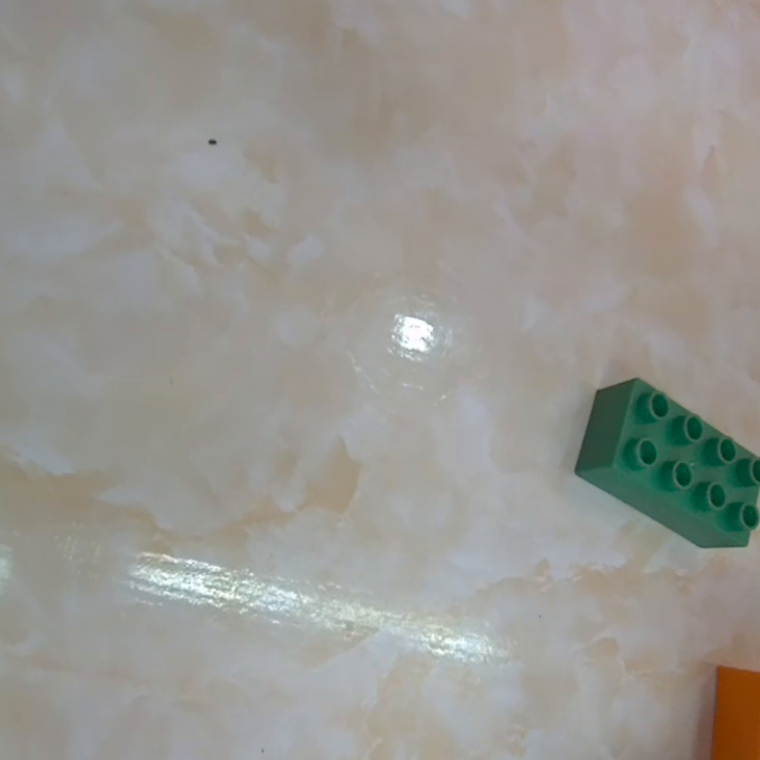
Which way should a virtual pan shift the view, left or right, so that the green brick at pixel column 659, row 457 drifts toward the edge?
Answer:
left
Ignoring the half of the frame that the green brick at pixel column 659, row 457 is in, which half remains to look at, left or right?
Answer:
left
